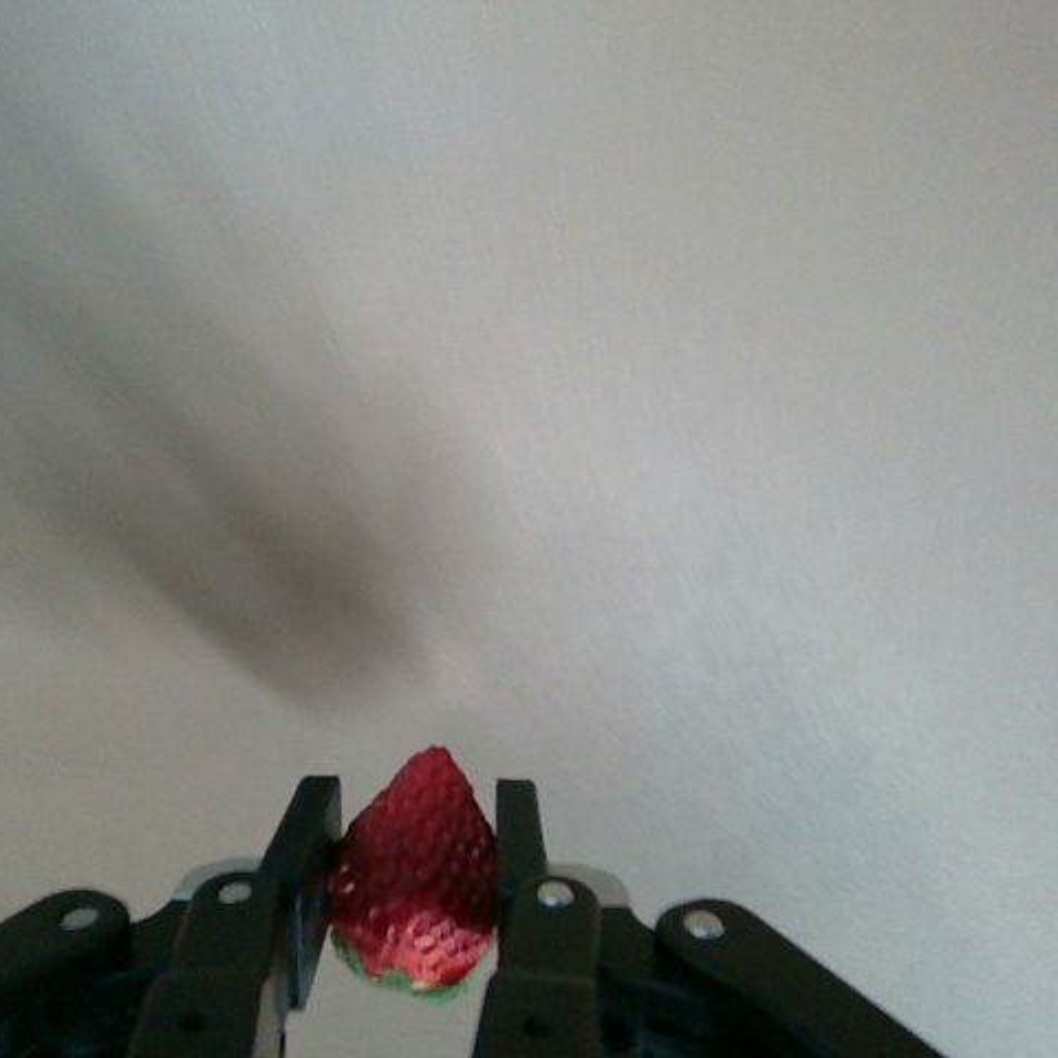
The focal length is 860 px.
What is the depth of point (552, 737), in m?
0.217
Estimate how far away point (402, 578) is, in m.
0.203
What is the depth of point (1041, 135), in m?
0.186
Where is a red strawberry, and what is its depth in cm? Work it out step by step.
Position in the image: (415, 858)
Edge pixels: (412, 759), (412, 992)
Size in pixels = 992 - 759 = 233 px
Real size ≈ 3.7 cm
Depth = focal length * real size / size in pixels = 860 * 3.7 / 233 = 13.7 cm
